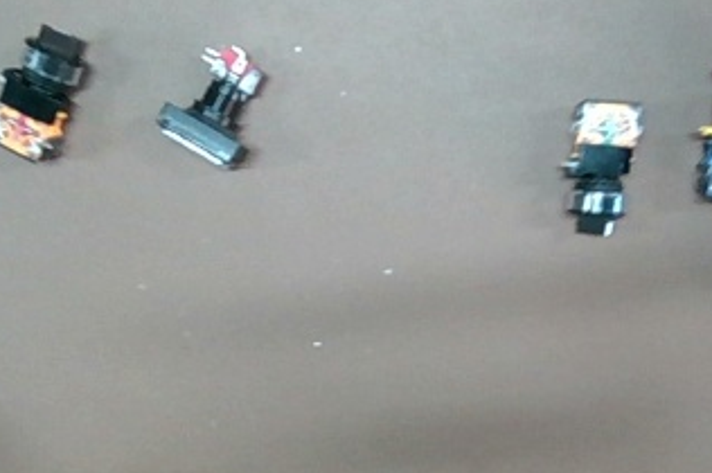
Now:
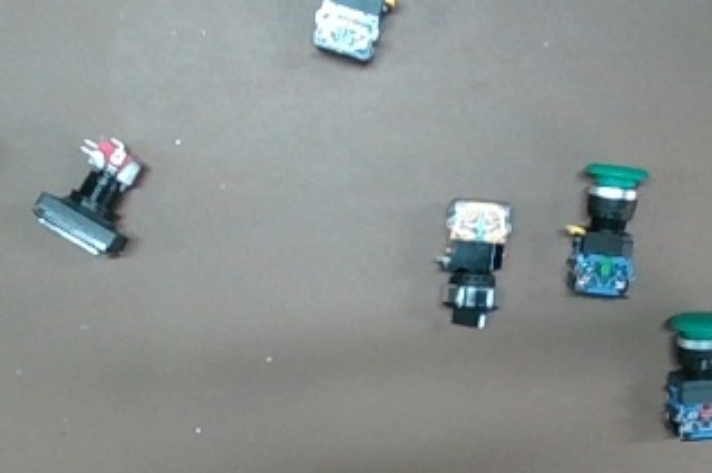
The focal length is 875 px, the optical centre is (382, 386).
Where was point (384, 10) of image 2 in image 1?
out of view
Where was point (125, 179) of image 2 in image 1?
[246, 87]
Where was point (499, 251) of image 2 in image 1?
[627, 155]
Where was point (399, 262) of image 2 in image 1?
[523, 169]
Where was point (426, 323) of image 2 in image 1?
[550, 232]
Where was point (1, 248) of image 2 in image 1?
[124, 162]
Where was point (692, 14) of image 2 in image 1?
out of view
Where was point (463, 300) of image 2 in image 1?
[589, 207]
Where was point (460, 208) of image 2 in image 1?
[588, 110]
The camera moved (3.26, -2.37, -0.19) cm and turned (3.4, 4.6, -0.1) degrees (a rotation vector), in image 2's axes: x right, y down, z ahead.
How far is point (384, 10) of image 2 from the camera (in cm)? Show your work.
Same point in image 1: out of view, so can't triangulate
Depth by eye ≈ 50.1 cm
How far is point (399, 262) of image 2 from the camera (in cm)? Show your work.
Same point in image 1: (523, 169)
Lens distortion: small
Without the rotation = (523, 169) rotated by (-3.4, -4.6, 0.1) degrees = (451, 225)
Shift in x = 451 − 399 = 52 px
Pixels from centre = 451 − 382 = 69 px
Depth = (focal length × move right − pixels from centre × move ahead) / shift = (875 × 3.26 − 69 × (-0.19)) / 52 = (2852.5 − (-13.11)) / 52 = 2865.61 / 52 = 55.1 cm
